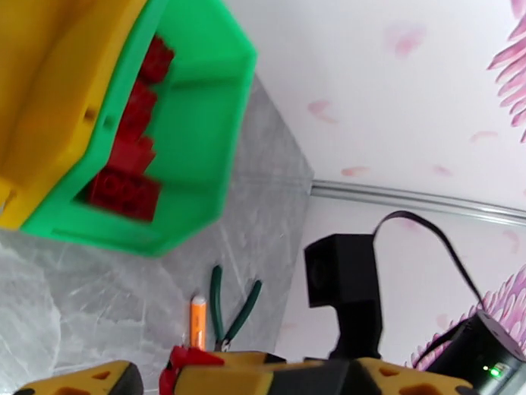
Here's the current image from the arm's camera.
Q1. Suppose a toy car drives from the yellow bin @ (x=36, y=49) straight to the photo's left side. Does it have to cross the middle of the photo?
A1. no

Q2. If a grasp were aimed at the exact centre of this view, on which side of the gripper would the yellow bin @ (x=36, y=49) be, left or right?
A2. left

